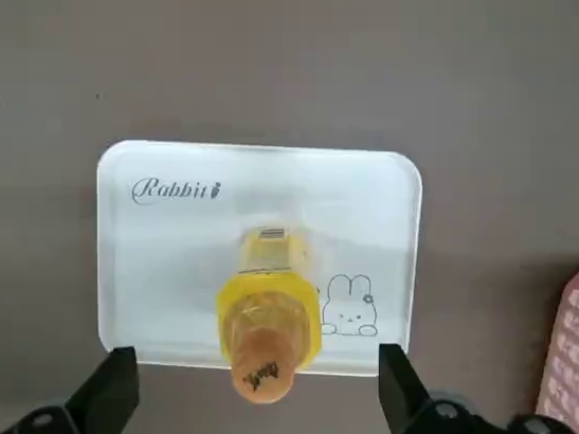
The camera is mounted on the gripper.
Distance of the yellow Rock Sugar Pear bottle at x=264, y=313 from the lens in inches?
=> About 8.4 inches.
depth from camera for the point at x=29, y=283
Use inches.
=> About 16.2 inches.
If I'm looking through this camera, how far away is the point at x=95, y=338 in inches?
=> About 16.5 inches.
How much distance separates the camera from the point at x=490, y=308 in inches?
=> About 16.0 inches.
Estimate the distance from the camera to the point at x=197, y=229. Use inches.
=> About 15.7 inches.
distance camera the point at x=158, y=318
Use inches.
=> About 16.2 inches.
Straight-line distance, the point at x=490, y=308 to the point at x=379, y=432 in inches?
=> About 6.7 inches.
